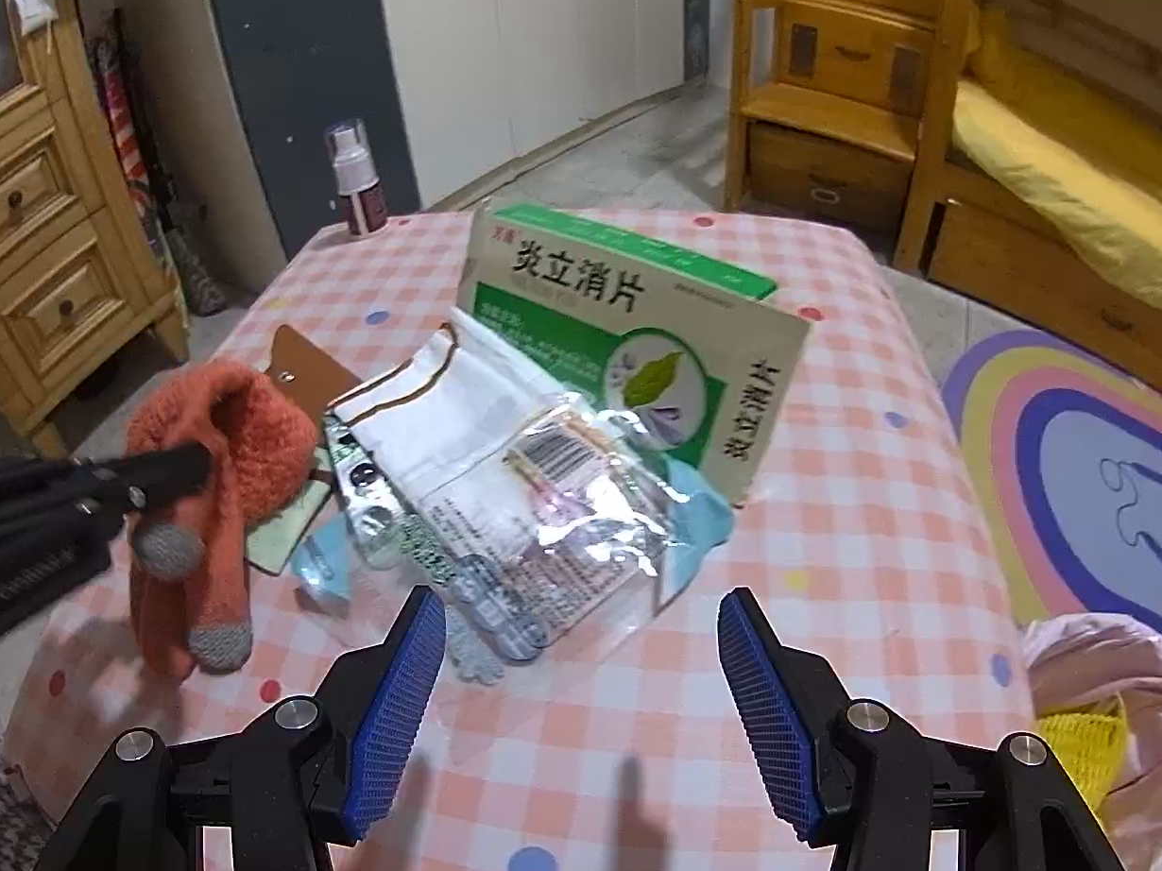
**At a 9.4 centimeters opening, is the green box at 664,333 too wide for the gripper fingers? Answer in JSON.**
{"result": false}

**To bring the small spray bottle to the green box at 664,333, is the motion to the right or to the left in the image? Answer in JSON.**
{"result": "right"}

**Would carrying the green box at 664,333 to the small spray bottle move it farther from the camera or closer to the camera? Answer in JSON.**
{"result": "farther"}

**Taking the small spray bottle as the starting point, is the green box at 664,333 up or down in the frame? Answer in JSON.**
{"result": "down"}

